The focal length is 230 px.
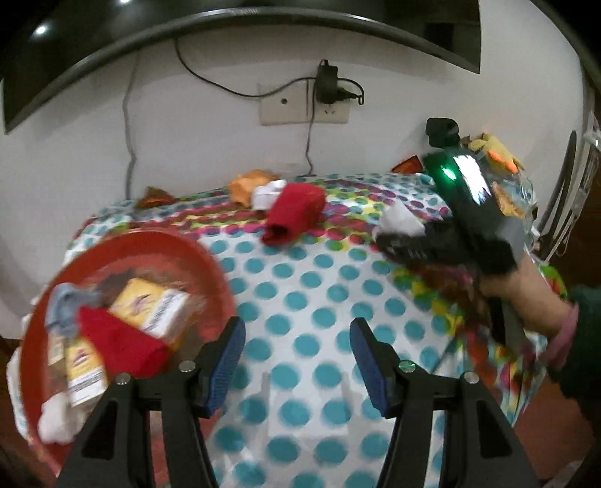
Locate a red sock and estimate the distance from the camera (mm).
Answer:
[293, 214], 258 mm

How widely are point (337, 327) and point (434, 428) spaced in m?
0.138

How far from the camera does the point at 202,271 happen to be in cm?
24.4

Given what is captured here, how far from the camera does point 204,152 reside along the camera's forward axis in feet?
1.210

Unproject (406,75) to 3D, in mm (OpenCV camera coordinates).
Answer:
(231, -384, 325)

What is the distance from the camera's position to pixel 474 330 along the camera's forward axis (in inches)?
7.62

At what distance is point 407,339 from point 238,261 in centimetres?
21.0

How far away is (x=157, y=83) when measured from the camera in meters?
0.249

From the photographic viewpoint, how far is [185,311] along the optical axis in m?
0.199

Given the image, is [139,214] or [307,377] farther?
[139,214]

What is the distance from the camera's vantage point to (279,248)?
29.4 centimetres

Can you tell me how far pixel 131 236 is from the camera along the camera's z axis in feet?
0.861

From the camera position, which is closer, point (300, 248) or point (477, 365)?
point (477, 365)

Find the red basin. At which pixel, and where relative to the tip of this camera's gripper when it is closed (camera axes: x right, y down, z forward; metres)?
(180, 244), offset (-0.140, -0.053, 0.125)

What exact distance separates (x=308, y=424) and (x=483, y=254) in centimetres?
19.4

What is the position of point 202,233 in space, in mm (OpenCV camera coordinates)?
(-136, -37, 314)

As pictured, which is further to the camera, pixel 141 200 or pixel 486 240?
pixel 141 200

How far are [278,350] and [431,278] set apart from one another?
0.203 m

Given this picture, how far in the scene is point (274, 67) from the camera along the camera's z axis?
0.947 feet
